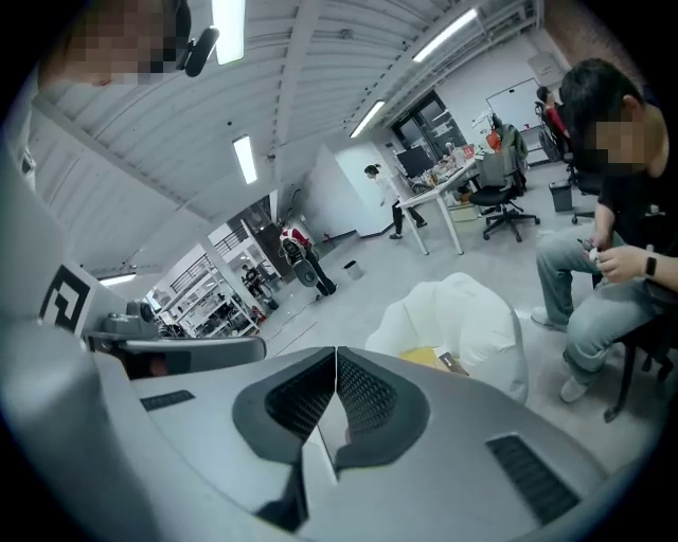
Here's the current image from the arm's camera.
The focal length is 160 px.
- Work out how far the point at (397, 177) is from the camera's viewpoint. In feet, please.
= 5.4
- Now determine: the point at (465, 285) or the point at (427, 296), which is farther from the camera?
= point at (427, 296)
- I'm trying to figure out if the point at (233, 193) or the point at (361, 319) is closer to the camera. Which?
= point at (361, 319)
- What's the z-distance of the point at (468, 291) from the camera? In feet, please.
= 1.7
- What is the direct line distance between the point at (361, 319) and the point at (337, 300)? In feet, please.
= 2.5
